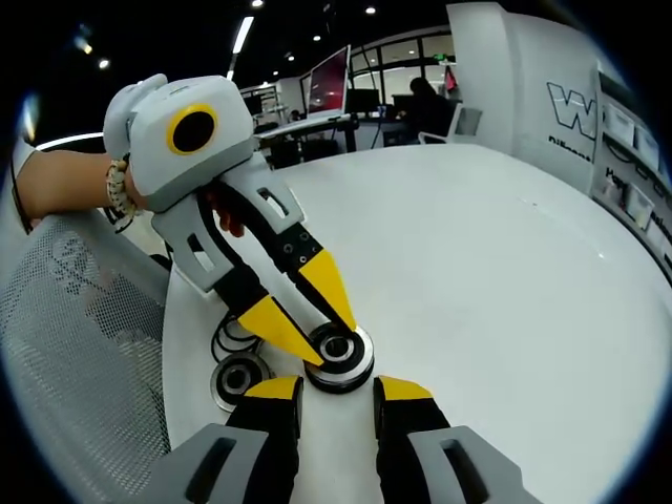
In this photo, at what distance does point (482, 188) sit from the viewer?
0.346 m

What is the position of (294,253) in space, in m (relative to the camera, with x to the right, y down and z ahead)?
(-0.025, -0.008, 0.122)

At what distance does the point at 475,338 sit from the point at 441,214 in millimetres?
188

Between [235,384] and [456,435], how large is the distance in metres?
0.115

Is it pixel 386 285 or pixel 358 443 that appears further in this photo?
pixel 386 285

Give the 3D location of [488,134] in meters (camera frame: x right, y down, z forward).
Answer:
(1.269, -1.119, 1.311)

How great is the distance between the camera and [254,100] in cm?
236.3

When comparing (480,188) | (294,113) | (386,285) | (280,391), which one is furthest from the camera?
(294,113)

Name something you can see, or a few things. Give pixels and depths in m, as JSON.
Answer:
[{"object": "wheel", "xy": [341, 359], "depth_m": 0.117}]

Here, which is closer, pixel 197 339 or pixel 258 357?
pixel 258 357

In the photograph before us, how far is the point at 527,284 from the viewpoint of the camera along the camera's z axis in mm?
161

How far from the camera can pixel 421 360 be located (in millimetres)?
129

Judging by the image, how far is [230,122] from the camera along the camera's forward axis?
0.087 m

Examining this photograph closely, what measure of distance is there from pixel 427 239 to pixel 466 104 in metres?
2.133

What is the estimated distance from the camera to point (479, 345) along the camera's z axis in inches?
5.05

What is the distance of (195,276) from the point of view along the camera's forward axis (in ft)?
0.330

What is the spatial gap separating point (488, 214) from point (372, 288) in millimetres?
229

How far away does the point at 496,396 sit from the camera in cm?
9.7
